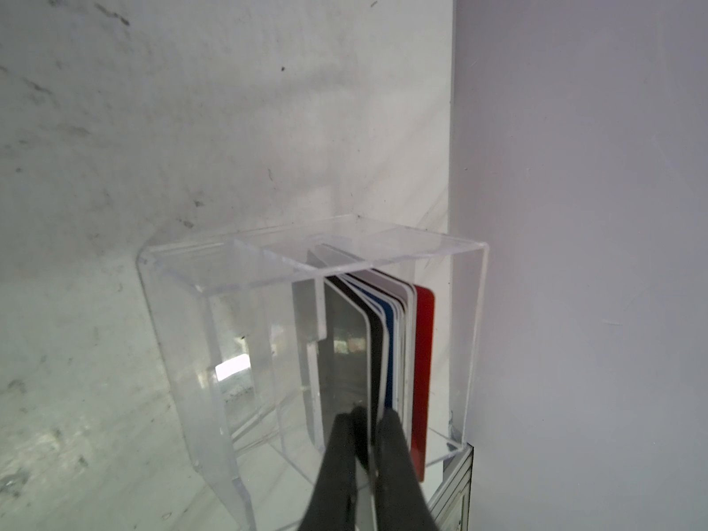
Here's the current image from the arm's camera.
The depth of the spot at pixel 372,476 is 84 millimeters.
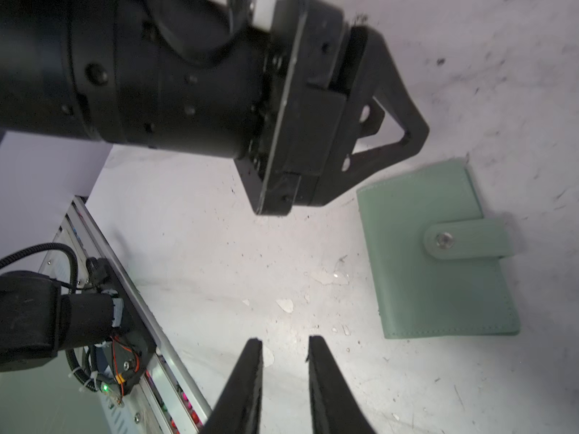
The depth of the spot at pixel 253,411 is 77 millimeters.
